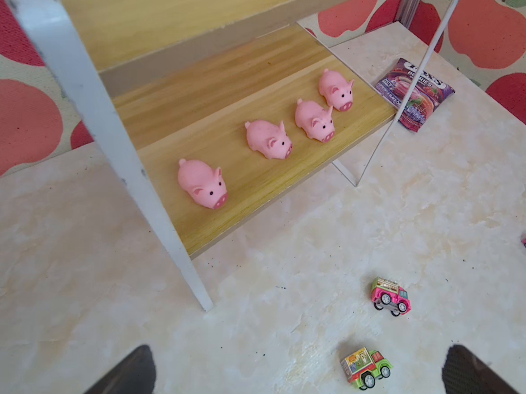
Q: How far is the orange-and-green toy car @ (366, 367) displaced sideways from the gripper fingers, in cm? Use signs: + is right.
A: 7.7
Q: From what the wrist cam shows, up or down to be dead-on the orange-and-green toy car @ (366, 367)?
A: down
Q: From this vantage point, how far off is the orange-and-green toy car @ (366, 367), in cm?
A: 34.4
